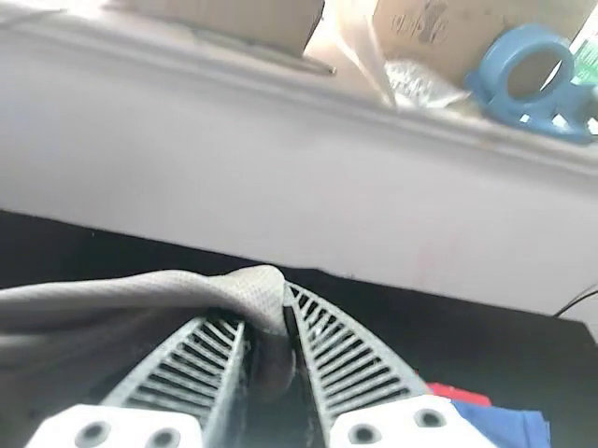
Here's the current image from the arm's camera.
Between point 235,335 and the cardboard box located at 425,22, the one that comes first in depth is point 235,335.
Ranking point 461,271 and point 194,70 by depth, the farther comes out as point 461,271.
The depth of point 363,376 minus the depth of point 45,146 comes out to -41.0 cm.
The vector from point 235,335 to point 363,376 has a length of 3.3 cm.
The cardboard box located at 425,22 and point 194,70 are 27.5 cm apart.
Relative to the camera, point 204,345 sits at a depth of 10.0 cm.
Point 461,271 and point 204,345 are 50.7 cm apart.
